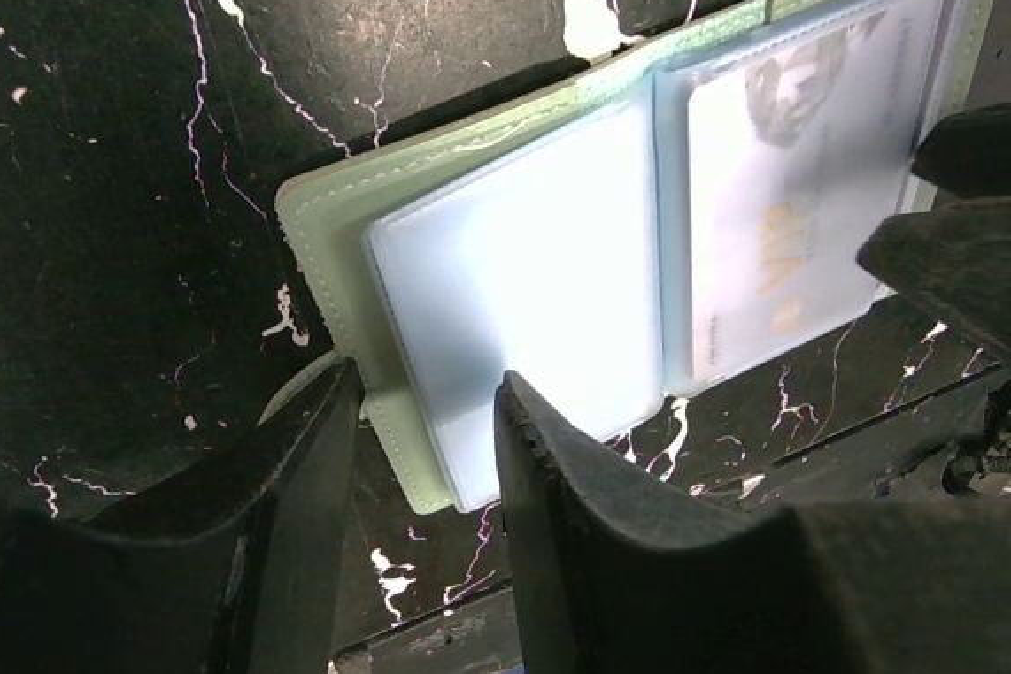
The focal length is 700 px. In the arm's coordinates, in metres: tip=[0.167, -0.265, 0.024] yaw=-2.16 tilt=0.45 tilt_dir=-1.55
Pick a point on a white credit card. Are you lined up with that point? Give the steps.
White credit card: at (804, 128)
Spot straight below the gripper: (422, 379)
Offset right in the picture ≈ 0.083 m
Offset up in the picture ≈ 0.047 m
Picture right, in the arm's axes = (cos(yaw), sin(yaw)) = (cos(-2.16), sin(-2.16)) = (-0.556, -0.831)
Picture up, in the arm's axes = (-sin(yaw), cos(yaw)) = (0.831, -0.556)
Move = offset right × picture right + offset up × picture up = 0.083 × (-0.556, -0.831) + 0.047 × (0.831, -0.556) = (-0.007, -0.095) m
New position = tip + move = (0.167, -0.265) + (-0.007, -0.095) = (0.160, -0.360) m
Length of the move = √((-0.007)² + (-0.095)²) = 0.095 m
Lined up (within 0.02 m)? 0.095 ≥ 0.02, so no
